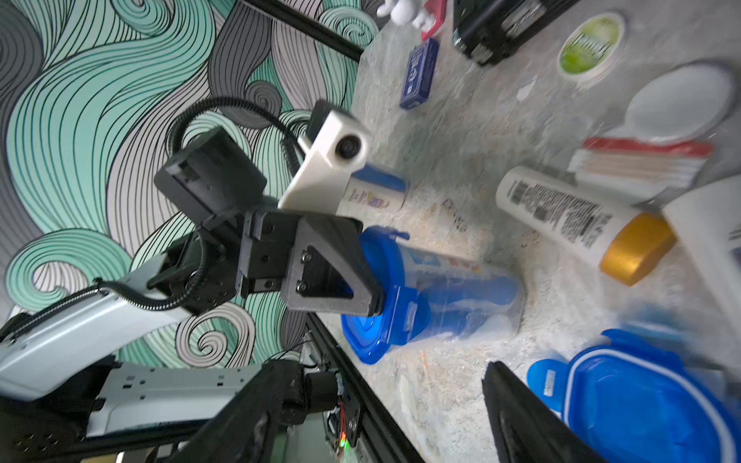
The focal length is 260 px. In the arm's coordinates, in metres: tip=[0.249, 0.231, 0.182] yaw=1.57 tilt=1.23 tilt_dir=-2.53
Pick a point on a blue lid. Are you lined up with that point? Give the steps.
Blue lid: at (629, 401)
Spot straight below the gripper: (593, 368)
Offset right in the image ~ 0.015 m
Offset up in the image ~ -0.016 m
Image right, in the arm's axes = (cos(yaw), sin(yaw)) = (cos(1.57), sin(1.57)) = (0.001, 1.000)
Image up, in the arm's axes = (-sin(yaw), cos(yaw)) = (-1.000, 0.001)
Move = offset right * image right + offset up * image up = 0.015 * (0.001, 1.000) + (-0.016) * (-1.000, 0.001) = (0.016, 0.015) m
New position = tip + move = (0.249, 0.231) + (0.016, 0.015) = (0.265, 0.246) m
Distance to move = sqrt(0.016**2 + 0.015**2) = 0.022 m
Lined up (within 0.02 m)? 0.022 >= 0.02, so no
